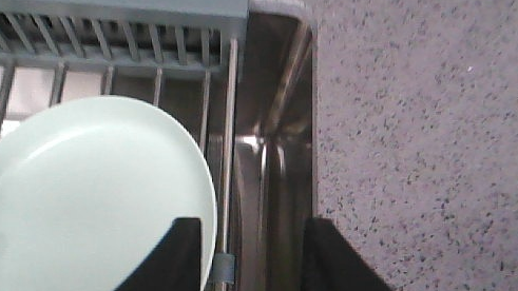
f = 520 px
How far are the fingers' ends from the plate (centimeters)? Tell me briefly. approx 23.1 cm
